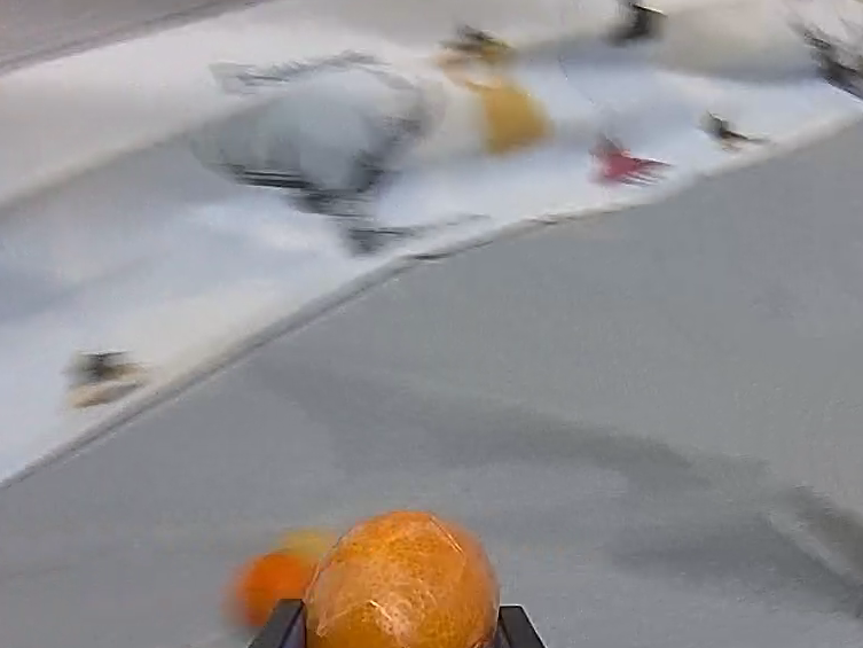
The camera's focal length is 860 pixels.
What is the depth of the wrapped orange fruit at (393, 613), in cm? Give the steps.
Real size ≈ 3.1 cm
Opposite edges: (305, 613), (497, 613)
Apparent size = 497 − 305 = 192 px
Distance from the camera = focal length × real size ÷ apparent size = 860 × 3.1 ÷ 192 = 13.9 cm
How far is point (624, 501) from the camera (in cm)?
38.8
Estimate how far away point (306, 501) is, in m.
0.434
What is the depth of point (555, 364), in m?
0.487
